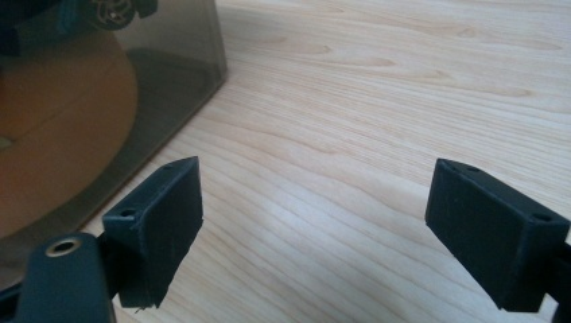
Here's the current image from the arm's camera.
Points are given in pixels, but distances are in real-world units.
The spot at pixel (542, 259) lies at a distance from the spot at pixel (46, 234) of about one hundred eighty-five millimetres.
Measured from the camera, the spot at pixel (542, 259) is sixty-four millimetres away.
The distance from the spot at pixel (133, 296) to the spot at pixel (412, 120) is one hundred sixty-three millimetres.
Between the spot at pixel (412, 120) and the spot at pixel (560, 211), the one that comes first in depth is the spot at pixel (560, 211).
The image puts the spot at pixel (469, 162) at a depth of one hundred fifty-one millimetres.
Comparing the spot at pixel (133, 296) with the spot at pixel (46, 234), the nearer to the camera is the spot at pixel (133, 296).
